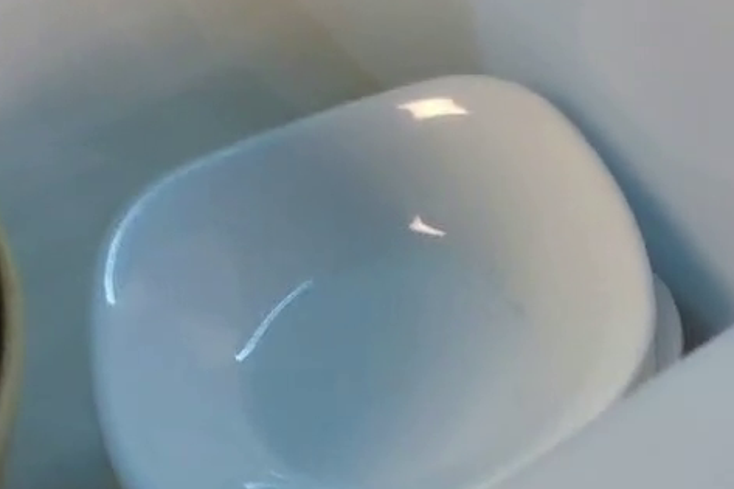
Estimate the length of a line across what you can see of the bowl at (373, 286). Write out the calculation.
Real size: about 12.4 cm
Edges: (99, 420), (636, 227)
Apparent size = sqrt((636 - 99)^2 + (420 - 227)^2) = 571 px
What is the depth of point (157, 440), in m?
0.296
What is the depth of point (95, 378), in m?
0.309
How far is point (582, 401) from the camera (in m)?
0.310
